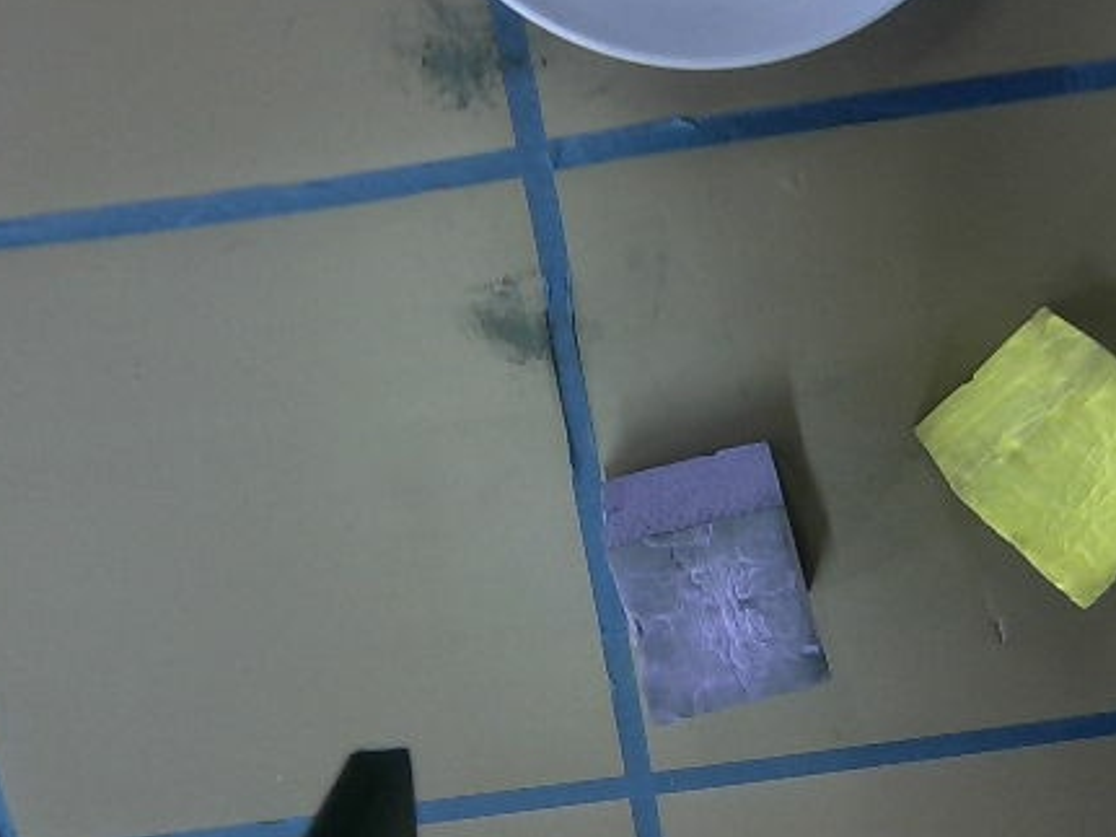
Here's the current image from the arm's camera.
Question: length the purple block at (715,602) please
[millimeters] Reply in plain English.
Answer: The physical length of the purple block at (715,602) comes to roughly 81 mm.

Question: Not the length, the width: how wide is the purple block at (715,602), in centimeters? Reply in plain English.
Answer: For the purple block at (715,602), the width is 5.6 cm.

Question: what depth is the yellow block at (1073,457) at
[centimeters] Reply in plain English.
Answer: The camera is separated from the yellow block at (1073,457) by 35.9 cm.

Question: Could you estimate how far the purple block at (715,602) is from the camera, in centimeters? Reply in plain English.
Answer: The distance from the camera to the purple block at (715,602) is 37.0 cm.

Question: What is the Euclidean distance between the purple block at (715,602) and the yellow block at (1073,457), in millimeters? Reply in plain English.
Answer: The real-world distance between the purple block at (715,602) and the yellow block at (1073,457) is approximately 117 mm.

